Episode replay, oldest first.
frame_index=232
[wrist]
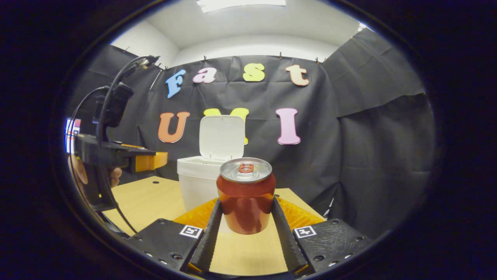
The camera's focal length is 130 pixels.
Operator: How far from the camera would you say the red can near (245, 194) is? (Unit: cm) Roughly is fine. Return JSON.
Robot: {"result_cm": 10}
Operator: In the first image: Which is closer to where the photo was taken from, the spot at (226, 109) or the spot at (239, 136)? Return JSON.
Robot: {"result": "spot at (239, 136)"}
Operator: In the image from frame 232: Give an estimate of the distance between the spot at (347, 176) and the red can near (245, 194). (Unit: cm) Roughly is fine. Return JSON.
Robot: {"result_cm": 92}
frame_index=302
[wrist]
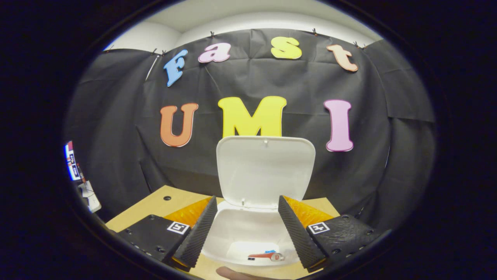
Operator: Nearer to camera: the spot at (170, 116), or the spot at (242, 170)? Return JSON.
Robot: {"result": "spot at (242, 170)"}
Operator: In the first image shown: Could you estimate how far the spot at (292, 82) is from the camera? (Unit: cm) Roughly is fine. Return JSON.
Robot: {"result_cm": 87}
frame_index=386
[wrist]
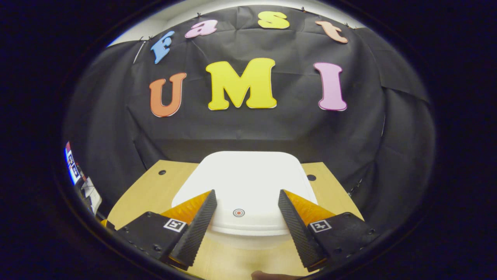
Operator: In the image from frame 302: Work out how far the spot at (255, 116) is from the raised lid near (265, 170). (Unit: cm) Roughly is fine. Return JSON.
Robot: {"result_cm": 42}
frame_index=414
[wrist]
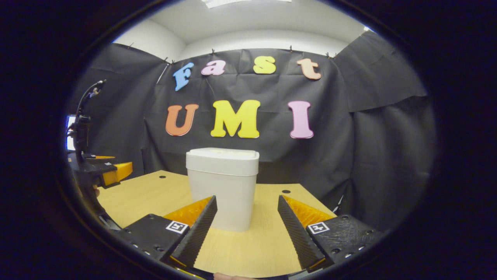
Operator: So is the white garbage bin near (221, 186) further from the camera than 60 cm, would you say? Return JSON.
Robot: {"result": false}
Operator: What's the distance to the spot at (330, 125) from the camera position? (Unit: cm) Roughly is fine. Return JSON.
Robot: {"result_cm": 75}
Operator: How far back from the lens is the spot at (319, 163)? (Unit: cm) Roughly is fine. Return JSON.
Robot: {"result_cm": 77}
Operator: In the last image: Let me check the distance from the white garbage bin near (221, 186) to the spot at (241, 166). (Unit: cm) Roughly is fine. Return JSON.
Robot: {"result_cm": 8}
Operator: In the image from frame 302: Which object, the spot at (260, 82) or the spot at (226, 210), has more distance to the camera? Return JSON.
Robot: {"result": "spot at (260, 82)"}
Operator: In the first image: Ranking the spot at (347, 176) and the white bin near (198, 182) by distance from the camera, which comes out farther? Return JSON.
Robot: {"result": "spot at (347, 176)"}
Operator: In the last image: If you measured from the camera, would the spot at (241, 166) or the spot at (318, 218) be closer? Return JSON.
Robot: {"result": "spot at (318, 218)"}
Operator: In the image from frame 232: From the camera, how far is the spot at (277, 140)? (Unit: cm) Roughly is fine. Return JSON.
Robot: {"result_cm": 84}
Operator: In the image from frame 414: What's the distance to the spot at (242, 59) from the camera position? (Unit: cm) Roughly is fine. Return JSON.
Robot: {"result_cm": 87}
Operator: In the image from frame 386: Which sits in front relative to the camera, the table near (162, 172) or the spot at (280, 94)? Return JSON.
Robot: {"result": "spot at (280, 94)"}
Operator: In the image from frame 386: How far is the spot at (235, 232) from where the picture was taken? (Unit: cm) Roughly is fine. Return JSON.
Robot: {"result_cm": 11}
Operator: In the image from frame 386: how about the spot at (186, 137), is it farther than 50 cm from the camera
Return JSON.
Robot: {"result": true}
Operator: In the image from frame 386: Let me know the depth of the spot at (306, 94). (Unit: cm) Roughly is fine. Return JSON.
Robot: {"result_cm": 51}
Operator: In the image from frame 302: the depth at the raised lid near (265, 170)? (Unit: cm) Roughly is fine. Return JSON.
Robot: {"result_cm": 24}
